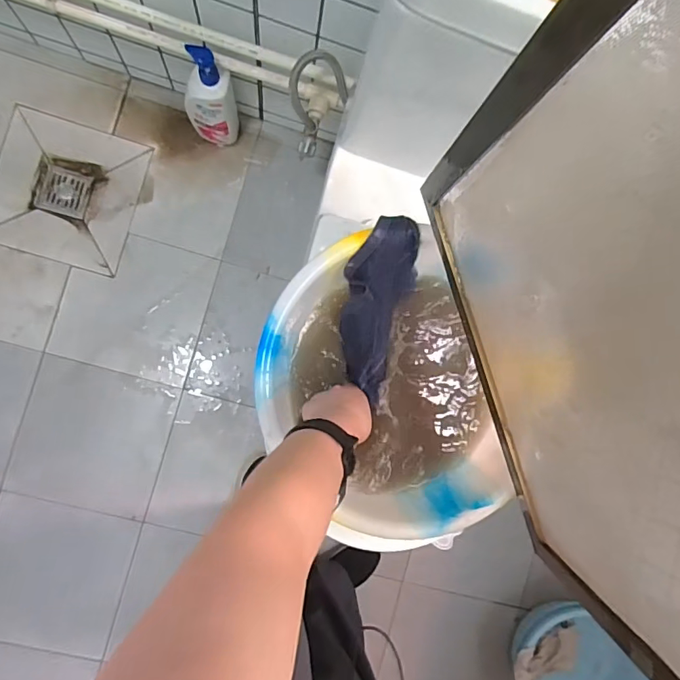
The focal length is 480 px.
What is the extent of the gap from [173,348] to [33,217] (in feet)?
1.30

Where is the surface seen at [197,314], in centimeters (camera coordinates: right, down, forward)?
(-31.1, -5.5, 104.9)

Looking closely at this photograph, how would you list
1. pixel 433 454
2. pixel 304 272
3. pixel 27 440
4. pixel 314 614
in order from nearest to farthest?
pixel 304 272, pixel 433 454, pixel 314 614, pixel 27 440

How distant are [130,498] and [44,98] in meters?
0.88

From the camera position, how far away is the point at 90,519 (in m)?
1.01

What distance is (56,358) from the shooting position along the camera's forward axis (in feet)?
3.33

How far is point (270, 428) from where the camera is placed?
546mm

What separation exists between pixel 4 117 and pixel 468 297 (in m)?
1.08

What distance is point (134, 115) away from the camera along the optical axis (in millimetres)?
1047

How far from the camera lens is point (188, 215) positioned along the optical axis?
3.516 feet

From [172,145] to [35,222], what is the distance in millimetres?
331

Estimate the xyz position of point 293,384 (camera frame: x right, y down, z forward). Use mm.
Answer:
(-60, 58, 617)

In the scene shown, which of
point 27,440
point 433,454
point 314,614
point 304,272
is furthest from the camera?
point 27,440

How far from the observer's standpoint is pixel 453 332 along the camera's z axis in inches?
25.18

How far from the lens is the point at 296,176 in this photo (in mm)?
1124

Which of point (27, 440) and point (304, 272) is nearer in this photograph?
point (304, 272)

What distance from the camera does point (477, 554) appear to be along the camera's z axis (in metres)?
1.12

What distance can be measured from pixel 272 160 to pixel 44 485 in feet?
2.79

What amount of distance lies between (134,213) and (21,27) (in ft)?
1.44

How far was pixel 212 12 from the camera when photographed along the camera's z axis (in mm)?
876

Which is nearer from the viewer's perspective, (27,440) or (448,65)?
(448,65)

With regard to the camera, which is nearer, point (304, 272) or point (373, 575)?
point (304, 272)

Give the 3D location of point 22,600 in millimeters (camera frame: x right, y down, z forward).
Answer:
(-637, 524, 966)
